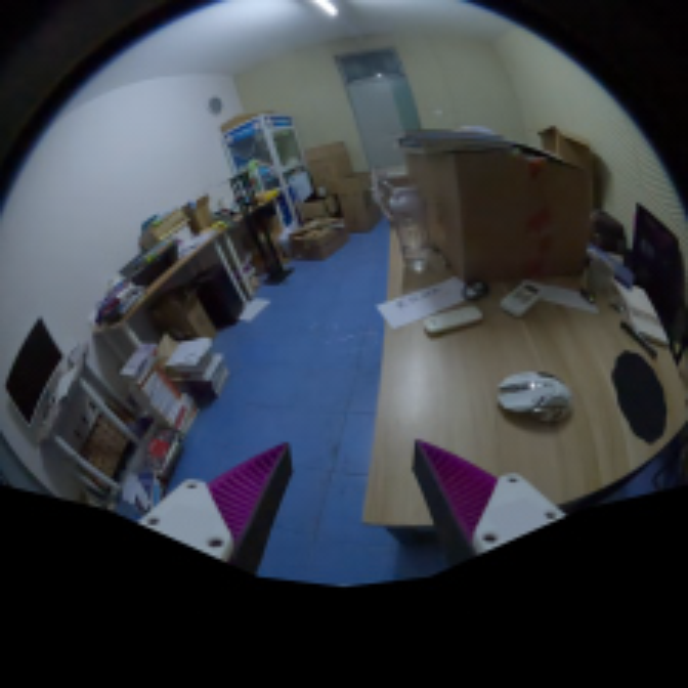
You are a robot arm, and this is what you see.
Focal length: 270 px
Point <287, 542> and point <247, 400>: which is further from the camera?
Point <247, 400>
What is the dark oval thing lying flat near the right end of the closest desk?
It looks like a black mouse pad.
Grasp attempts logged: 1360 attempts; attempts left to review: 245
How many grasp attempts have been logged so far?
So far, 1360 attempts have been logged.
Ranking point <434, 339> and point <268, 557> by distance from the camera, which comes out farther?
Point <268, 557>
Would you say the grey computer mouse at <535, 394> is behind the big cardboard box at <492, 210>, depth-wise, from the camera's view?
Nope
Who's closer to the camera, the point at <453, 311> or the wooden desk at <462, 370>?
The wooden desk
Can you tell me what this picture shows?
It shows a cluttered office with a blue floor, wooden desks, cardboard boxes and stacks of books, seen past the two purple-lined fingers of a gripper.
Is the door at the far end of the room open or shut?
The door looks shut.
